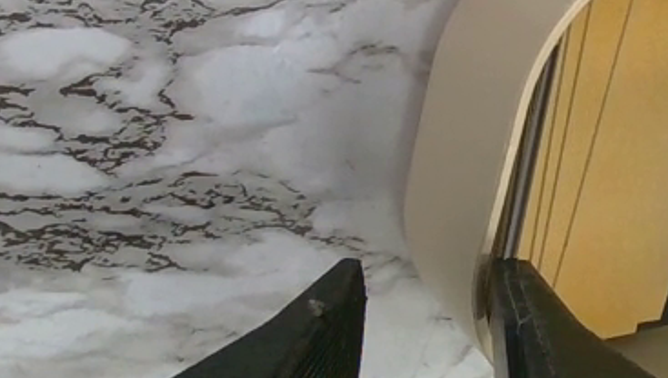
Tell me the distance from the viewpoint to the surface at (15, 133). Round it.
15 cm

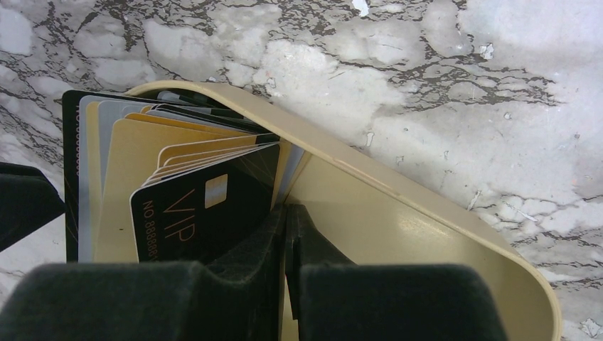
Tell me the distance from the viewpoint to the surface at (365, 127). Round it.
14 cm

